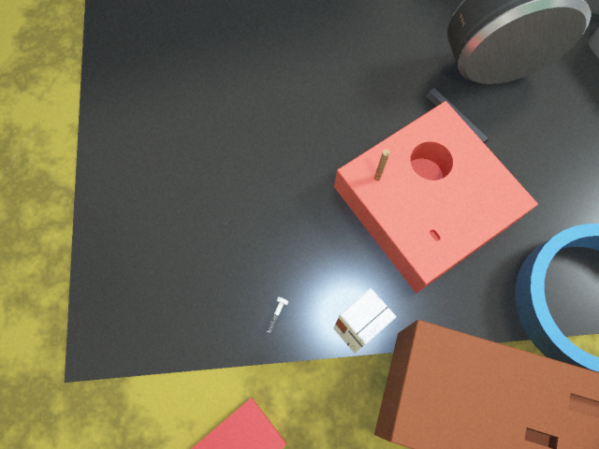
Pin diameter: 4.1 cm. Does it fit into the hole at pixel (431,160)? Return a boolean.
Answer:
false
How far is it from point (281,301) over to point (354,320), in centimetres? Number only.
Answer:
6.7
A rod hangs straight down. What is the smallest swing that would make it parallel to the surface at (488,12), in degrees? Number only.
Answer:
42
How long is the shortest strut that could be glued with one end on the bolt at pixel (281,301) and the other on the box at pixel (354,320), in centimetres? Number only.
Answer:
3.2
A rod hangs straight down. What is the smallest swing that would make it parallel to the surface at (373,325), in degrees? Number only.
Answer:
89
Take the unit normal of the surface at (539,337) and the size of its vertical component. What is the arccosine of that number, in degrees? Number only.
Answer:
90
